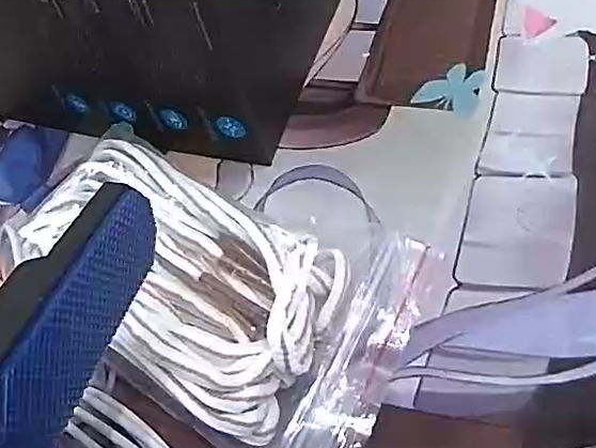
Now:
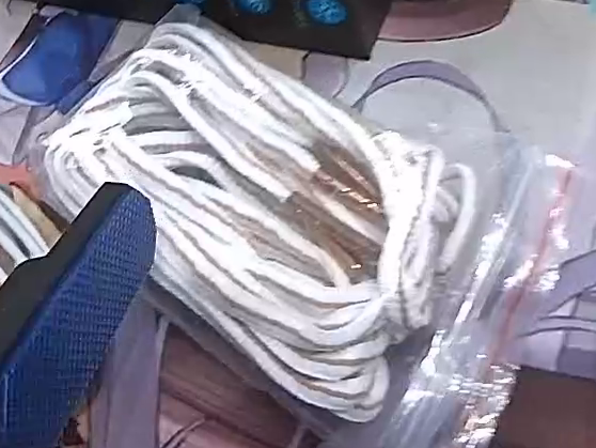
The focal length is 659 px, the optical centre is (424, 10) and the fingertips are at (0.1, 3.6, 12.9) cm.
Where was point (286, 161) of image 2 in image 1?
[198, 249]
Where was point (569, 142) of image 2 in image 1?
[428, 228]
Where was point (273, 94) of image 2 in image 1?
[187, 198]
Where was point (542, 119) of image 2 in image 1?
[407, 210]
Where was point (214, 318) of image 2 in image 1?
[147, 368]
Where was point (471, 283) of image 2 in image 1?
[341, 341]
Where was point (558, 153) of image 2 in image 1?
[416, 237]
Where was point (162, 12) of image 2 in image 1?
[103, 128]
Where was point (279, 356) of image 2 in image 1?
[195, 395]
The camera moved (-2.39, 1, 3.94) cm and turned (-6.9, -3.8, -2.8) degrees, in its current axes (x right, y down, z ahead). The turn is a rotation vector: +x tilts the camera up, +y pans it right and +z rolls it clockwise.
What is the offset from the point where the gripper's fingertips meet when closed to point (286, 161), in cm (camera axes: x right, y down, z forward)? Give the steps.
Match in image 1: (198, 249)
Lens distortion: too large to triangulate
Depth: about 13.5 cm
Right of the camera = (x - centre x) * depth / focal length = (286 - 424) * 13.5 / 659 = -2.8 cm
Down from the camera = (y - centre y) * depth / focal length = (161 - 10) * 13.5 / 659 = 3.1 cm
Offset = (right, down, depth) - fingertips = (-2.8, 3.1, 13.5) - (0.1, 3.6, 12.9) = (-2.9, -0.5, 0.6) cm
Between the fingers? maybe
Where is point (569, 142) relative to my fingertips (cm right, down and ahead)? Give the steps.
Match in image 1: (428, 228)
Lens distortion: small
Without the rotation = (428, 228) rotated by (6.9, 3.8, 2.8) degrees = (463, 144)
Shift in x = 463 - 569 = -106 px
Pixels from centre = 463 - 424 = 39 px
Depth = (focal length * move right - pixels from centre * move ahead) / shift = (659 * (-2.39) - 39 * 3.94) / (-106) = (-1575.01 - 153.66) / (-106) = -1728.67 / (-106) = 16.3 cm
Right of the camera: about 3.7 cm
Down from the camera: about 3.4 cm
Offset = (right, down, depth) - fingertips = (3.7, 3.4, 16.3) - (0.1, 3.6, 12.9) = (3.6, -0.2, 3.4) cm
Between the fingers? no
